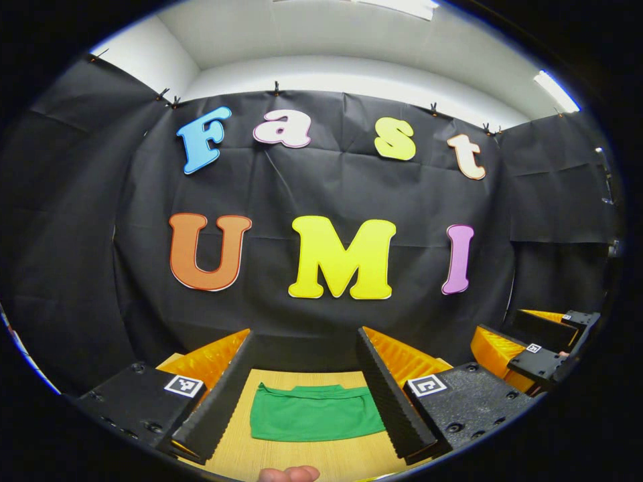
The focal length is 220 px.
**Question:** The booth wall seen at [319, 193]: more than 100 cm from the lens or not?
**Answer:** No.

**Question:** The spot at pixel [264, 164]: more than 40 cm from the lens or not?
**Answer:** Yes.

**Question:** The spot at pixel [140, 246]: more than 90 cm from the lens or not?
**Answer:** No.

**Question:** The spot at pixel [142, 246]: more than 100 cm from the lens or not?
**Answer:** No.

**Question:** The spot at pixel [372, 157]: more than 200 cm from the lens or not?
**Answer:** No.

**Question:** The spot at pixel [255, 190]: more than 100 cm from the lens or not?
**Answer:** No.

